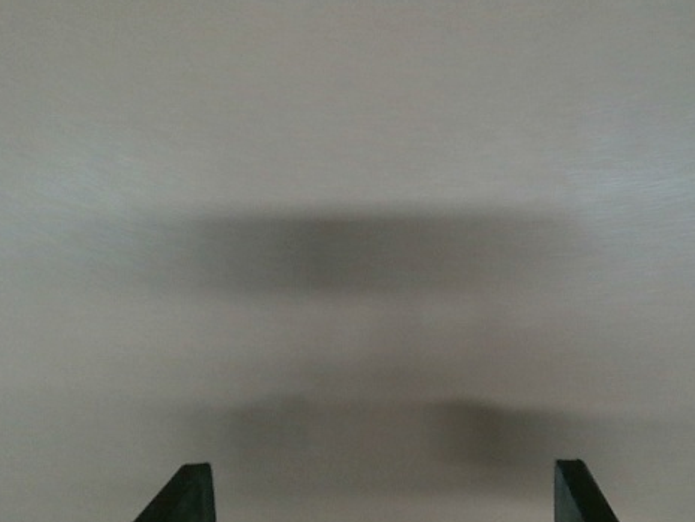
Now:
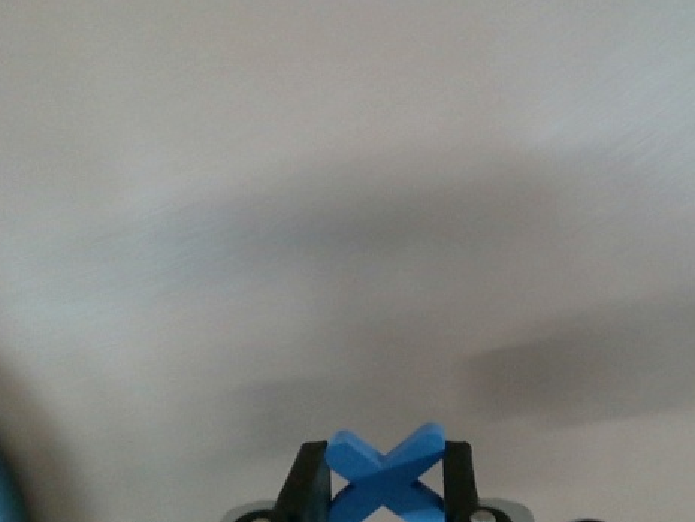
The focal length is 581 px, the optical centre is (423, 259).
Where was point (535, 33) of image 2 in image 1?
[138, 5]
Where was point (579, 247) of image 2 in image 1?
[146, 191]
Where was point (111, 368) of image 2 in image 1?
out of view
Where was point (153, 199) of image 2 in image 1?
out of view
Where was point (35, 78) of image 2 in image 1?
out of view
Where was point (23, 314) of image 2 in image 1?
out of view
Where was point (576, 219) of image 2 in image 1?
[147, 167]
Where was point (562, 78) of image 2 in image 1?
[153, 47]
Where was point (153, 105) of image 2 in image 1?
out of view
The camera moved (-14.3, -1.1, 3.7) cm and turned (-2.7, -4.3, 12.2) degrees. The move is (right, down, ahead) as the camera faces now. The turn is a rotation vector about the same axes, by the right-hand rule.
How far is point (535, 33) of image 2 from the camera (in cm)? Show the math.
In image 1: (138, 5)
Lens distortion: small
Without the rotation = (138, 5) rotated by (2.7, 4.3, -12.2) degrees = (137, 43)
Disparity in x = 137 - 535 = -398 px
Pixels from centre = 137 - 423 = -286 px
Depth = (focal length * move right - pixels from centre * move ahead) / disparity = (581 * (-14.3) - (-286) * 3.7) / (-398) = (-8308.3 - (-1058.2)) / (-398) = -7250.1 / (-398) = 18.2 cm
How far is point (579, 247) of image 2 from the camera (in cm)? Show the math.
In image 1: (146, 191)
Lens distortion: small
Without the rotation = (146, 191) rotated by (2.7, 4.3, -12.2) degrees = (186, 220)
Disparity in x = 186 - 579 = -393 px
Pixels from centre = 186 - 423 = -237 px
Depth = (focal length * move right - pixels from centre * move ahead) / disparity = (581 * (-14.3) - (-237) * 3.7) / (-393) = (-8308.3 - (-876.9)) / (-393) = -7431.4 / (-393) = 18.9 cm
